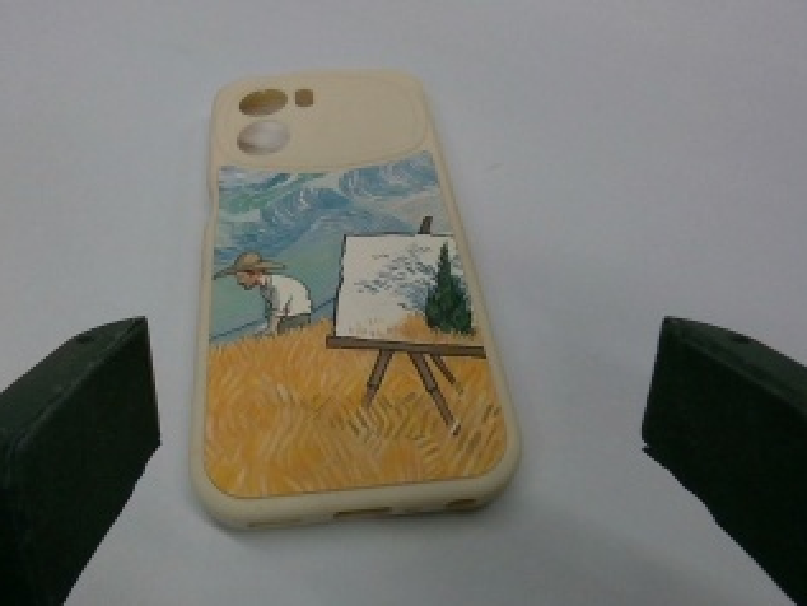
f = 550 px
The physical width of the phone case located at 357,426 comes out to 3.1 inches.
